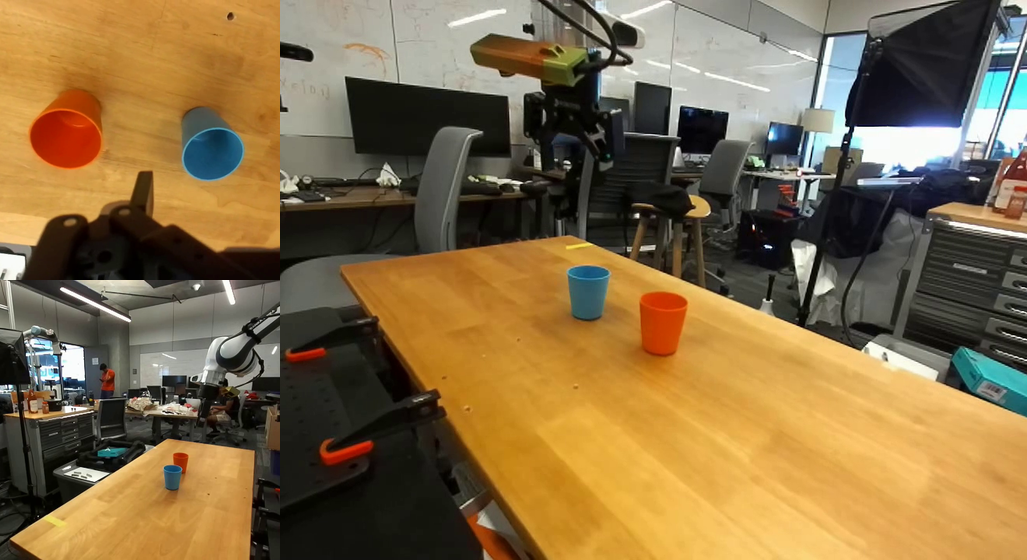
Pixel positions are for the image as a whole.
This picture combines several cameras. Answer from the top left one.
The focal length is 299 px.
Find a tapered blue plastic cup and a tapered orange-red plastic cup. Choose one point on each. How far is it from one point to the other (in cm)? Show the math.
Tapered blue plastic cup: at (212, 144), depth ≈ 42.9 cm
Tapered orange-red plastic cup: at (66, 128), depth ≈ 40.6 cm
Gap in the image plane ≈ 20.1 cm
Depth gap = 42.9 − 40.6 = 2.3 cm
Distance = √(gap in the image plane² + depth gap²) = √(20.1² + 2.3²) = 20.2 cm
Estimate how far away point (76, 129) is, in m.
0.414
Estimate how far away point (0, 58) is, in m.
0.355
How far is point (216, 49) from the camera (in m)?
0.381
